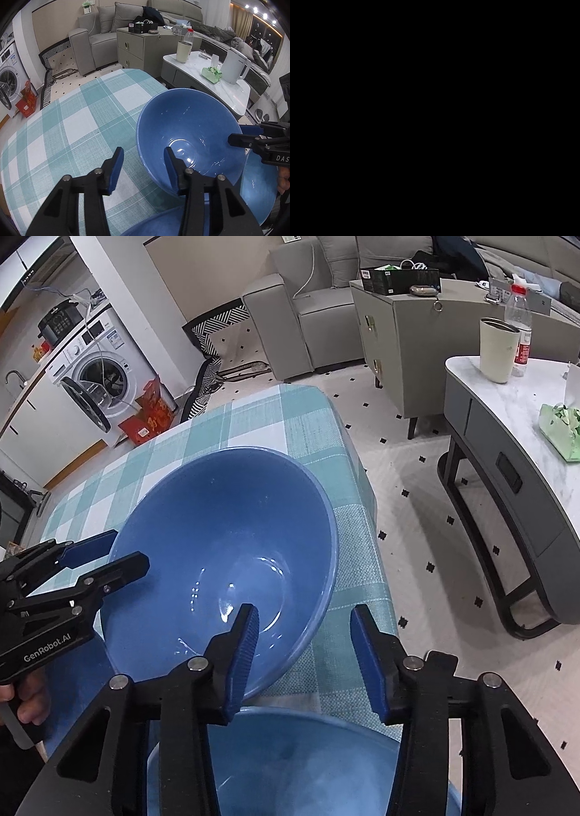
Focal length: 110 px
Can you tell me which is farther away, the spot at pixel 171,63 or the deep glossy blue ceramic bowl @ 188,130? It would be the spot at pixel 171,63.
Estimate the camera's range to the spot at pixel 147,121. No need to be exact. 15 cm from the camera.
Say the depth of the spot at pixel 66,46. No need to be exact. Close to 111 cm.
